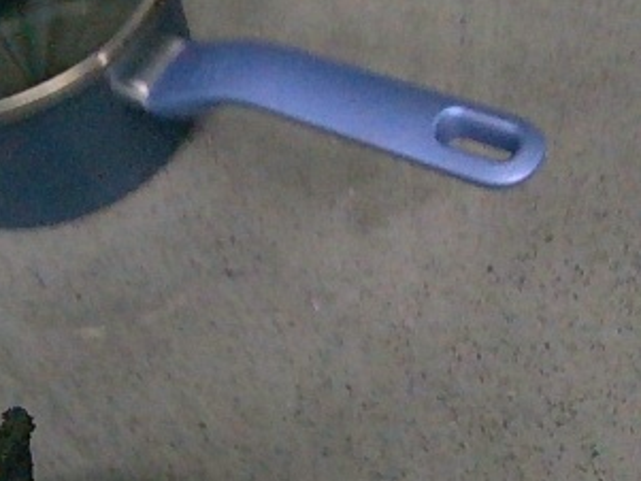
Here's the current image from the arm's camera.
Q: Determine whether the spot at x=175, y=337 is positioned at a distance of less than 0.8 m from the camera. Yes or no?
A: Yes.
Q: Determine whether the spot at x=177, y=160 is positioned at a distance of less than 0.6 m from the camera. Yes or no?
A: Yes.
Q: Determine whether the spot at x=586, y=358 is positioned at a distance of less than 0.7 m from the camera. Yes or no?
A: Yes.
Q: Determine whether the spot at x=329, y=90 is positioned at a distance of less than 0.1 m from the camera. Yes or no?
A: No.
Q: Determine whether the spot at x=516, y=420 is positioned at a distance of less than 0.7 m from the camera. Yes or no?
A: Yes.
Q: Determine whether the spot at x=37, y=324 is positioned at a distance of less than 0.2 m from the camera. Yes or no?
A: No.
